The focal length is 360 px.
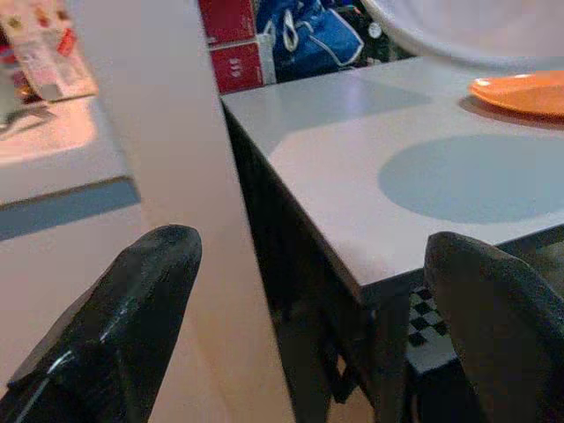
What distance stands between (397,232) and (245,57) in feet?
2.40

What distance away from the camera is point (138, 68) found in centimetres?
25.3

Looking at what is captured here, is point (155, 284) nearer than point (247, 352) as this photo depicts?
Yes

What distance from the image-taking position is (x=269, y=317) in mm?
423

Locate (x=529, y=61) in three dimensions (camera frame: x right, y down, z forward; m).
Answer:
(0.109, -0.067, 0.160)

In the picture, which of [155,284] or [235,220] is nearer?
[155,284]

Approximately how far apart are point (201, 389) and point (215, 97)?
362 mm

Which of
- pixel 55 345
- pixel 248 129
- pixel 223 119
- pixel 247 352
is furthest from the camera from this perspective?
pixel 248 129

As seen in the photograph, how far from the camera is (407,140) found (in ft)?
1.42

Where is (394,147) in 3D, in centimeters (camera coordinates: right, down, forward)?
(12.7, -7.3, 41.8)

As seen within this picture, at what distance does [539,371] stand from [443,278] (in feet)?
0.11

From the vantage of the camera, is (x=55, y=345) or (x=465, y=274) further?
(x=465, y=274)

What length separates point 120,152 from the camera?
27.8cm

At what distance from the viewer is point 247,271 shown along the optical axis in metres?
0.37

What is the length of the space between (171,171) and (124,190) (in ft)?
0.14

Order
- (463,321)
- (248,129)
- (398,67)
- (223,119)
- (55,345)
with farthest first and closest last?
1. (398,67)
2. (248,129)
3. (223,119)
4. (463,321)
5. (55,345)

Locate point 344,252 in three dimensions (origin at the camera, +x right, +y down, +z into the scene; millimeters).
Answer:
(42, 30, 259)

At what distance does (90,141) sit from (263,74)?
27.57 inches

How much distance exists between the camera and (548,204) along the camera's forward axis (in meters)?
0.28

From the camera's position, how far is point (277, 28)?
91.4 cm

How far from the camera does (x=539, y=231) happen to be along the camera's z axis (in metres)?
0.25

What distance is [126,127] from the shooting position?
0.27 m

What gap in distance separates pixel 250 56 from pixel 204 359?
2.327 feet
